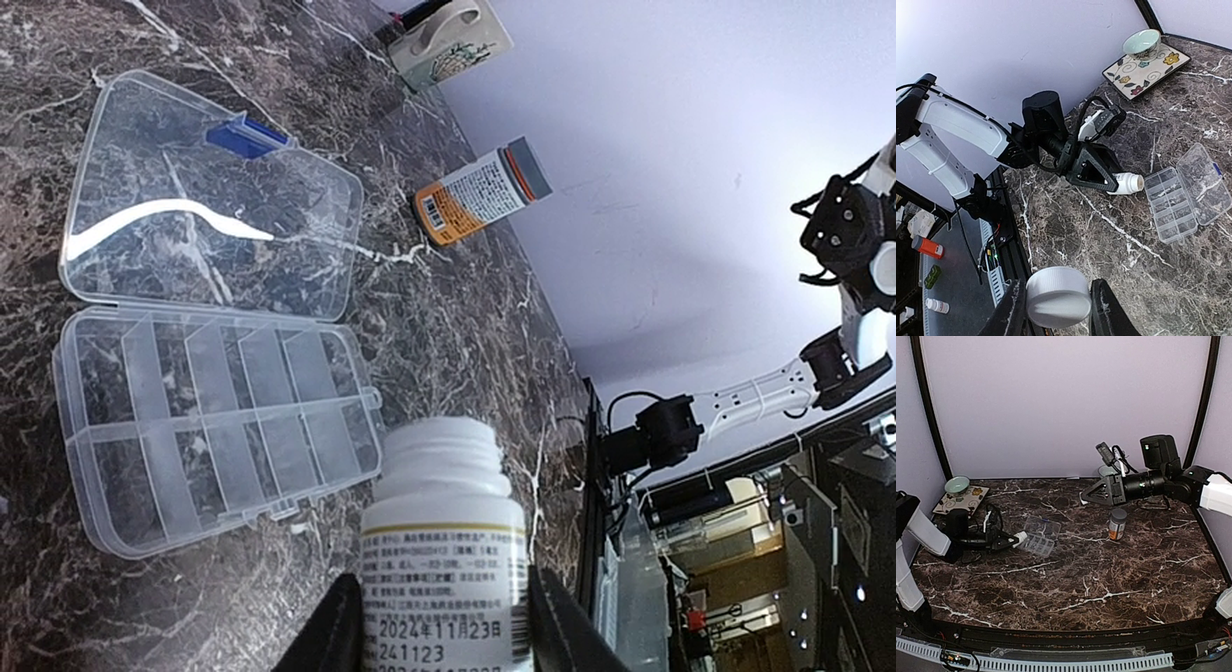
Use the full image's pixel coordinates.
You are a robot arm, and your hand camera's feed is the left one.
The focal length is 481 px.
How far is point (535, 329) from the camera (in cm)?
61.3
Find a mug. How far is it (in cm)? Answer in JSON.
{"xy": [448, 40], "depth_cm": 48.8}
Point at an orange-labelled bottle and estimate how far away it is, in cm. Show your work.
Position in the image: (476, 189)
Opposite edges: (465, 166), (493, 222)
Size in the image = √((493 − 465)² + (222 − 166)²) = 63 px
Real size ≈ 5.0 cm
Depth = focal length × real size ÷ size in the image = 481 × 5.0 ÷ 63 = 38.2 cm
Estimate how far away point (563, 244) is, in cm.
79.7
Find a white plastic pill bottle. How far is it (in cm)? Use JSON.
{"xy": [444, 546], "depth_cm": 7.7}
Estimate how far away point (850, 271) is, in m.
0.251
